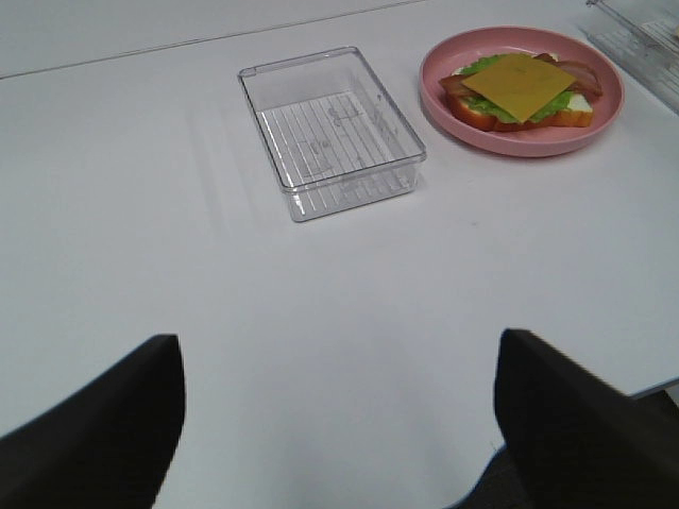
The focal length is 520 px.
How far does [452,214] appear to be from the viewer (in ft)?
1.558

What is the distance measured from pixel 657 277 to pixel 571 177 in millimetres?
122

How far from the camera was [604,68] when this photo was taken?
560mm

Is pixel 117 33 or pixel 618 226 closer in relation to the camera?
pixel 618 226

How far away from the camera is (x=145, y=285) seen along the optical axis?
0.432 m

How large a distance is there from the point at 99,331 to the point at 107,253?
7.7 centimetres

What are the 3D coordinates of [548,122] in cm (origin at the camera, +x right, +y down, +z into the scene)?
(21.2, -13.4, 52.9)

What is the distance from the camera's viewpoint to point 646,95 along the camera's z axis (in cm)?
57.8

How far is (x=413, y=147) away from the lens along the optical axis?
0.475 m

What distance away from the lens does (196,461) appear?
13.64 inches

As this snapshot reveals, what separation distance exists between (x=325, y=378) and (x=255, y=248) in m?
0.136

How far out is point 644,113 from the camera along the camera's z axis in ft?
1.834

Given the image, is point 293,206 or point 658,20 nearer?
point 293,206

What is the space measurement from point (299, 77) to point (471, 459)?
0.412m

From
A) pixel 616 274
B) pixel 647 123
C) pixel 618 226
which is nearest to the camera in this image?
pixel 616 274

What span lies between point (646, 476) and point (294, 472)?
301mm

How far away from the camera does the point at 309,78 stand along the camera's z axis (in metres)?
0.568

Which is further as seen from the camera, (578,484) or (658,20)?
(658,20)

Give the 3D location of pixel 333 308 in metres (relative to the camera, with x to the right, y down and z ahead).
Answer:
(-0.005, 0.043, 0.416)

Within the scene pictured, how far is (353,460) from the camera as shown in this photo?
345mm

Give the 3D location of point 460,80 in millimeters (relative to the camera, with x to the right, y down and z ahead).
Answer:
(128, -184, 549)

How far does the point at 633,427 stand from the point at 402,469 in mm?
284

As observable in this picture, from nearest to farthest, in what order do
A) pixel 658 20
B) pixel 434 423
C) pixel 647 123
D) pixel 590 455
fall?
1. pixel 590 455
2. pixel 434 423
3. pixel 647 123
4. pixel 658 20
